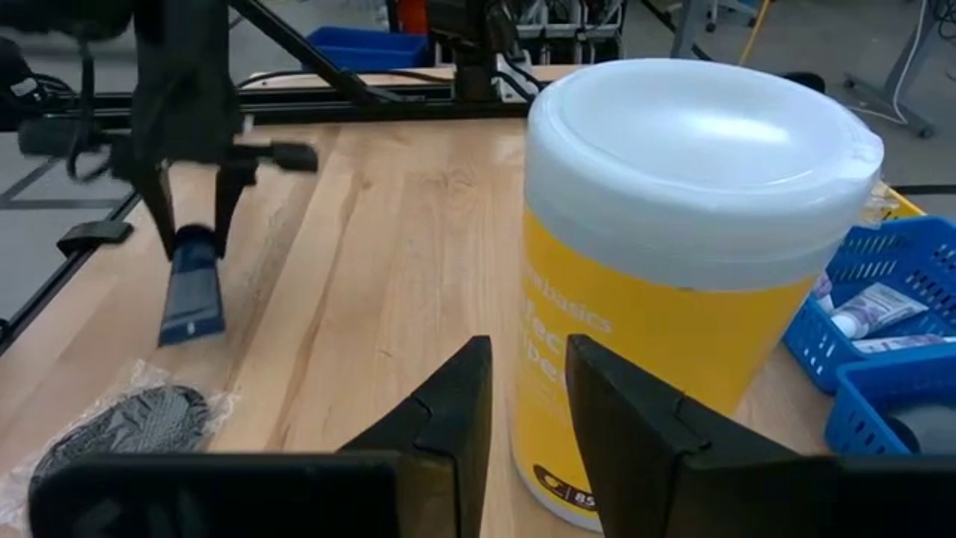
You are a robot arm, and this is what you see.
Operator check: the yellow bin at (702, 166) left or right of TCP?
right
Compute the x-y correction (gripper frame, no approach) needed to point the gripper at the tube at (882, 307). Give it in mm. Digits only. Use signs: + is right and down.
287, 95
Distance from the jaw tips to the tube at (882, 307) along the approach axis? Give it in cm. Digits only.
22.8
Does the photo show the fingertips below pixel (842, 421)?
No
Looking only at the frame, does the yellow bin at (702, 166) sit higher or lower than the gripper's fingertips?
Higher
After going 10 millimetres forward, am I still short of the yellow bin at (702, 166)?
Yes
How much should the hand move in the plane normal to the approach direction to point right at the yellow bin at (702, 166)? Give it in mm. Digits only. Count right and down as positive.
49, -36
